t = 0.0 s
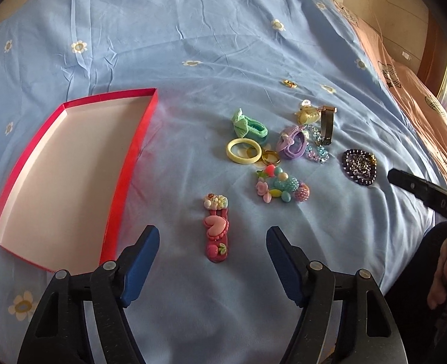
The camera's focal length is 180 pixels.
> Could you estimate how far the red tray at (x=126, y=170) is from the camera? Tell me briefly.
Depth: 16.1 centimeters.
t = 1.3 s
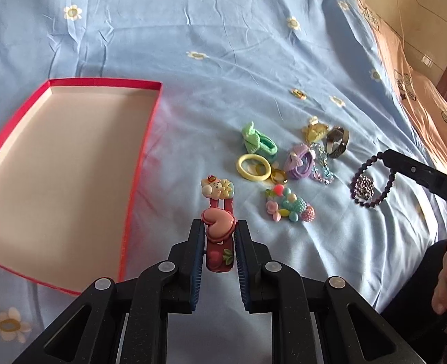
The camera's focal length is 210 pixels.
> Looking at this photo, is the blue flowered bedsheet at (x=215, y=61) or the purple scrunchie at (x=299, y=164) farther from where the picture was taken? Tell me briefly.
The farther one is the blue flowered bedsheet.
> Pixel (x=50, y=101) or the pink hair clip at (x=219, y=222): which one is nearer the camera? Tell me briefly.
The pink hair clip at (x=219, y=222) sits closer.
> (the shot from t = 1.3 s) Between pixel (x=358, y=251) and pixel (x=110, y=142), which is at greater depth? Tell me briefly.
That would be pixel (x=110, y=142).
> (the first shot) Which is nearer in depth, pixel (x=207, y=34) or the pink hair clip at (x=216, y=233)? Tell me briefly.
The nearer one is the pink hair clip at (x=216, y=233).
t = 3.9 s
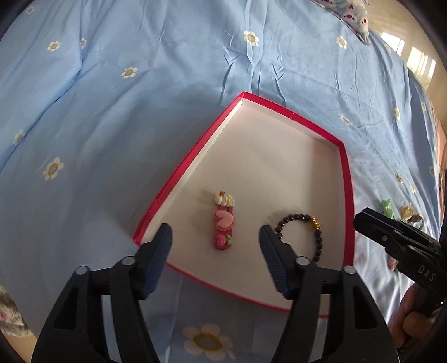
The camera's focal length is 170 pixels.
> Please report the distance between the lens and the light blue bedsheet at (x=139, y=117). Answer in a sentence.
The camera is 25.7 centimeters from the light blue bedsheet at (x=139, y=117).
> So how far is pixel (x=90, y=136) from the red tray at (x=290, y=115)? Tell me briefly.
About 34.6 centimeters, straight-line.
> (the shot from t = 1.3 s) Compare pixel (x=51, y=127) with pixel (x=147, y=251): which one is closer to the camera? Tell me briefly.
Pixel (x=147, y=251) is in front.
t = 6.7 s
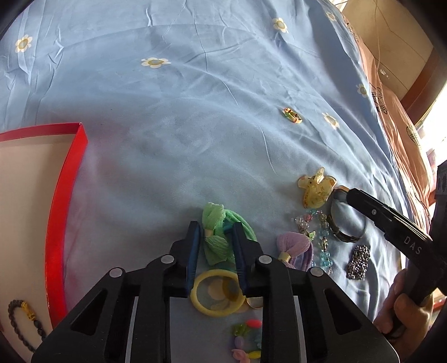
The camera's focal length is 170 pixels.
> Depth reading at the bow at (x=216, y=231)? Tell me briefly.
11.4 centimeters from the camera.
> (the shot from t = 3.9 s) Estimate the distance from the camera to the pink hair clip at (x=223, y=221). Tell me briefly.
About 15.3 centimeters from the camera.
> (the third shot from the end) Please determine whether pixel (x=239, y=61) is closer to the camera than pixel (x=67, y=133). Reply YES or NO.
NO
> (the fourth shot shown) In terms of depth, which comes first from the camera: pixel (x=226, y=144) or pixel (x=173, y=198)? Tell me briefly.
The nearer one is pixel (x=173, y=198).
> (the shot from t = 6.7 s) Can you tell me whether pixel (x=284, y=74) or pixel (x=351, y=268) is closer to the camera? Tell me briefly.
The closer one is pixel (x=351, y=268).
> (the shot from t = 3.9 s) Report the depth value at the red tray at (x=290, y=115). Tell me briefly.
Depth: 26.6 centimeters.
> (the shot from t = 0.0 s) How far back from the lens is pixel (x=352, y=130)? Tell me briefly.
25.4 centimeters, roughly.
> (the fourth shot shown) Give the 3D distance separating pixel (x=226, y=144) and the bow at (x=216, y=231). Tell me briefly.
Looks like 8.5 centimeters.
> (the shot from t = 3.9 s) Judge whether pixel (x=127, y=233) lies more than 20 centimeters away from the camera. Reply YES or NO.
NO
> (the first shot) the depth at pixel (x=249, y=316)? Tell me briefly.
Roughly 10.2 centimeters from the viewpoint.
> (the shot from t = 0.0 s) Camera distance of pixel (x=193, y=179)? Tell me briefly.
I'd say 17.9 centimeters.
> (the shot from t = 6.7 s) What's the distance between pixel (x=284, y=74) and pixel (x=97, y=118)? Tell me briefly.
It comes to 35.7 centimeters.
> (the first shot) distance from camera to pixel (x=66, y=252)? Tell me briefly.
Estimated at 11.9 centimeters.
